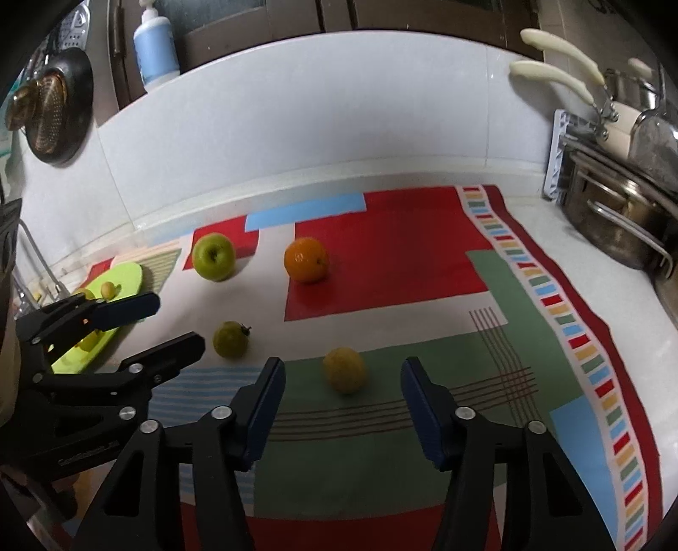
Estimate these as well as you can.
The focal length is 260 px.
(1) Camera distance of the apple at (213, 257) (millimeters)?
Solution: 240 millimeters
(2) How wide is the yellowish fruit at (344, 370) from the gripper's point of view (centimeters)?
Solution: 2.6 centimeters
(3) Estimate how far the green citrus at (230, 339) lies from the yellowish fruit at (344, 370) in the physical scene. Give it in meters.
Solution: 0.088 meters
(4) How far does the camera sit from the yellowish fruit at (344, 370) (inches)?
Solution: 5.8 inches
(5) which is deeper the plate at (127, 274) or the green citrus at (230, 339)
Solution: The plate
